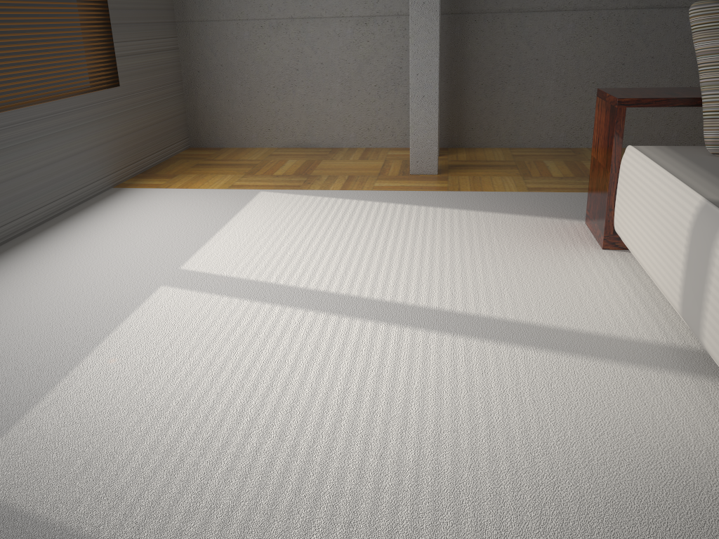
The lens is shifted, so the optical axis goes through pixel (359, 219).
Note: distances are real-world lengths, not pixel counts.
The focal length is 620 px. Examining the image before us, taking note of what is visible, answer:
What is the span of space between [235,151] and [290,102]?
0.64 meters

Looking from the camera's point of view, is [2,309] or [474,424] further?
[2,309]

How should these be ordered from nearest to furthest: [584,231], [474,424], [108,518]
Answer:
[108,518] → [474,424] → [584,231]

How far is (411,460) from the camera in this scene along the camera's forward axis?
5.26 feet

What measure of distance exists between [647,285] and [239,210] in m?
2.26

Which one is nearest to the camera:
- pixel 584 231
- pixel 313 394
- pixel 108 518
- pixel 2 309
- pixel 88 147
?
pixel 108 518

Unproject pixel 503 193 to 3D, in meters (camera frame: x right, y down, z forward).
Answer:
(0.91, -0.17, 3.93)

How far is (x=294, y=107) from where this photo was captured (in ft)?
17.7

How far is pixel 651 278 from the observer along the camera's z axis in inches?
104

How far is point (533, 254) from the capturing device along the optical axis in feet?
9.63

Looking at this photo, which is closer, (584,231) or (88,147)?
(584,231)

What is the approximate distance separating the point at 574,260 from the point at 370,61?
2.91 m

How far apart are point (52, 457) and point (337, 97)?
4076 mm

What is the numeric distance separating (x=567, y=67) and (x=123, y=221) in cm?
356

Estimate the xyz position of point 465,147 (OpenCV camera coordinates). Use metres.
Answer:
(0.90, -0.62, 5.30)

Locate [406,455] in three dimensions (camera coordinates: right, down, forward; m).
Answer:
(0.12, 0.61, 1.62)

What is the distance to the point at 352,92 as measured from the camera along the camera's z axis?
528cm

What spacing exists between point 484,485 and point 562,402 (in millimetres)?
439

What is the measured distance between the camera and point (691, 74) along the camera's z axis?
4882 millimetres

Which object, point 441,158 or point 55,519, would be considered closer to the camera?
point 55,519

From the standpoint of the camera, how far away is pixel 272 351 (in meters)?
2.15

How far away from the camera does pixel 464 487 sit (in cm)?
151

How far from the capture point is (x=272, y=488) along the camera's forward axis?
1.52 m
